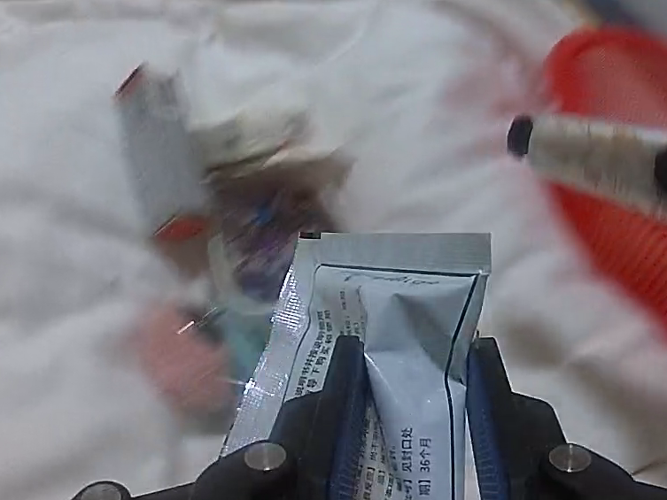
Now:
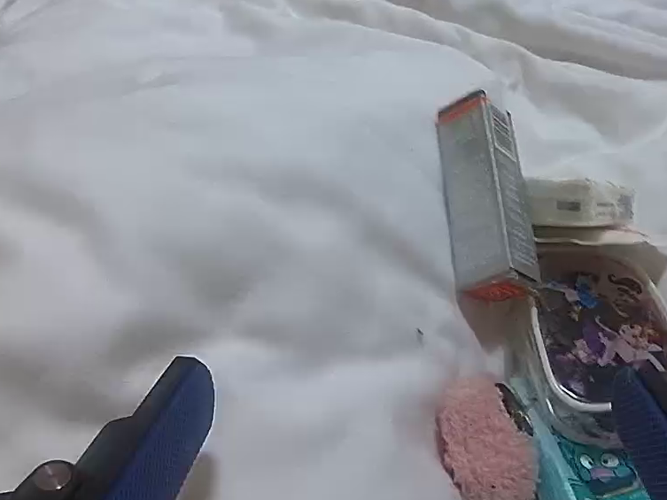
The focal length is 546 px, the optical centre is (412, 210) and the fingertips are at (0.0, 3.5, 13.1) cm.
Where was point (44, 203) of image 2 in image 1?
out of view
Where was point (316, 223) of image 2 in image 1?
[20, 218]
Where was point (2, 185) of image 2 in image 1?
out of view
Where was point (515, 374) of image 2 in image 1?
[214, 294]
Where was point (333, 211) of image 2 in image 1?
[32, 204]
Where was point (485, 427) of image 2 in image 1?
[172, 343]
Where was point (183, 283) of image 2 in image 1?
out of view
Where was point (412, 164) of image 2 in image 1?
[98, 142]
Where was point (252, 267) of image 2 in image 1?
out of view
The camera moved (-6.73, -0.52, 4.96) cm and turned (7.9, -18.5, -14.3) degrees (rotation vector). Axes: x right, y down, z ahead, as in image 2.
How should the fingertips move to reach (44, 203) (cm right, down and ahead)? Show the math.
Same point in image 1: out of view, so can't triangulate
Depth by eye ≈ 14.0 cm
Right of the camera ≈ -11.3 cm
Down from the camera ≈ -0.2 cm
From the fingertips = (right, down, depth) - fingertips = (-11.3, -0.2, 14.0) - (0.0, 3.5, 13.1) = (-11.3, -3.7, 0.9) cm
Between the fingers? no
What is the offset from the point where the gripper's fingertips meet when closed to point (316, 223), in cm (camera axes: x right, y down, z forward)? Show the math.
Same point in image 1: (20, 218)
Lens distortion: too large to triangulate
Depth by eye ≈ 18.7 cm
Right of the camera = (x - centre x) * depth / focal length = (316 - 412) * 18.7 / 546 = -3.3 cm
Down from the camera = (y - centre y) * depth / focal length = (223 - 210) * 18.7 / 546 = 0.4 cm
From the fingertips = (right, down, depth) - fingertips = (-3.3, 0.4, 18.7) - (0.0, 3.5, 13.1) = (-3.3, -3.1, 5.6) cm
Between the fingers? no
